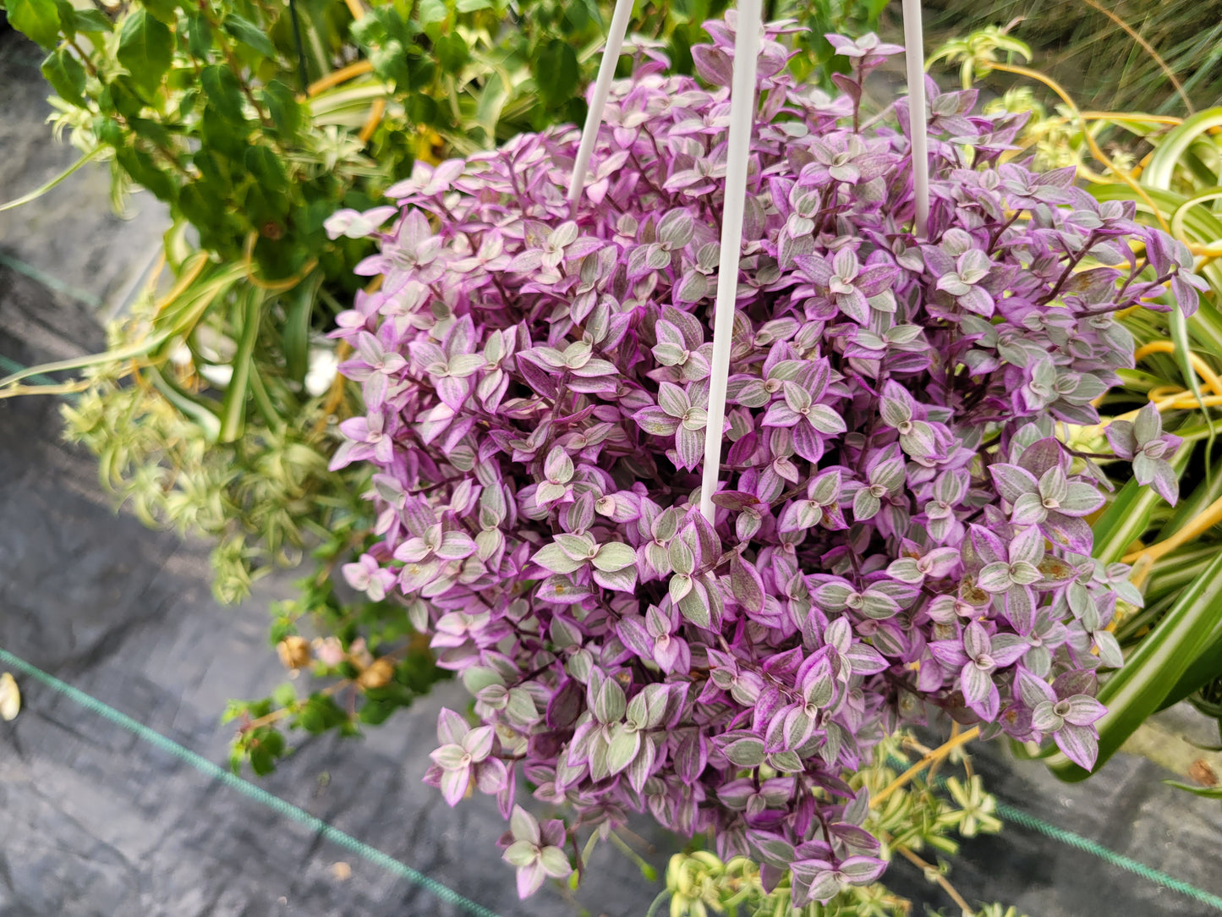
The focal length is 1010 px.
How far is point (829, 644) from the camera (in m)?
0.351
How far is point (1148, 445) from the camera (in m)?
0.378
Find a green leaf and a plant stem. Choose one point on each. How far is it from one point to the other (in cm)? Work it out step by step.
Green leaf: at (241, 367), depth ≈ 57.8 cm
Plant stem: at (925, 763), depth ≈ 53.5 cm
Difference in the image plane ≈ 43.4 cm
Depth difference = 57.8 − 53.5 = 4.3 cm
Distance = √(difference in the image plane² + depth difference²) = √(43.4² + 4.3²) = 43.6 cm
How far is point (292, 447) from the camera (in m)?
0.579
